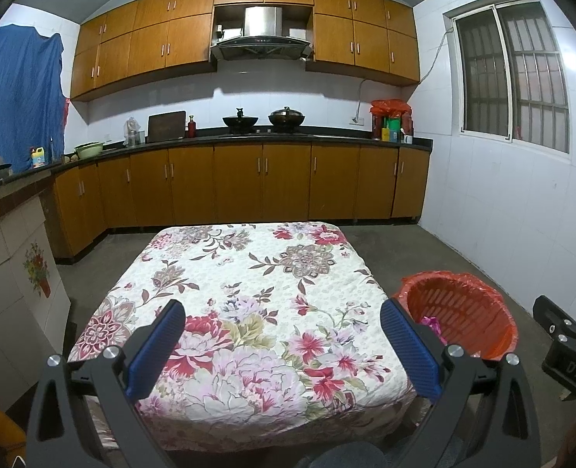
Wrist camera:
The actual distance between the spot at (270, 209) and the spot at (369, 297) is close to 63 in.
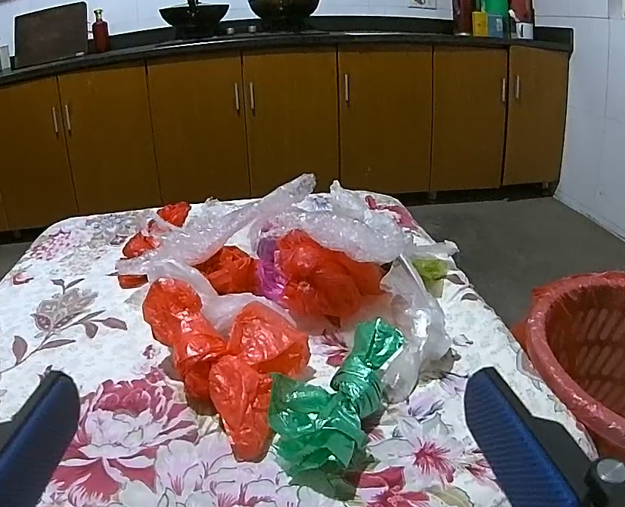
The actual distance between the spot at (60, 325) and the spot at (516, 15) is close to 96 in.
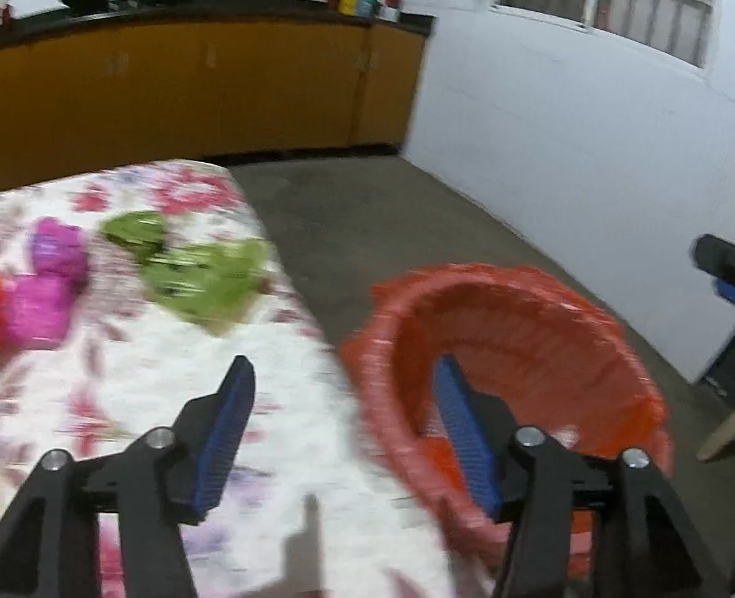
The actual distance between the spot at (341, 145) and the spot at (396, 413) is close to 75 in.
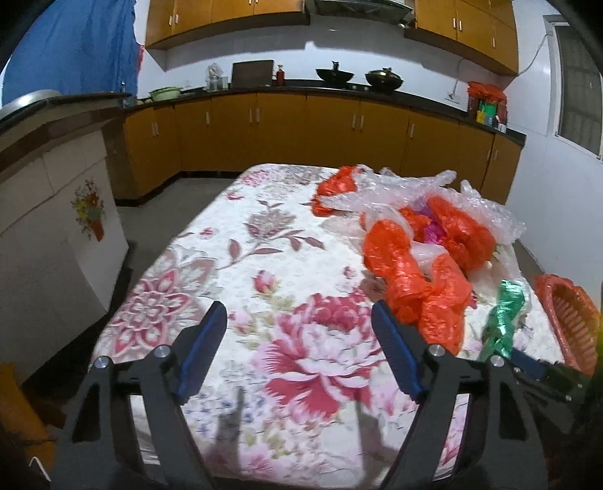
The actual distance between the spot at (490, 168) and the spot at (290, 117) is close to 67 in.
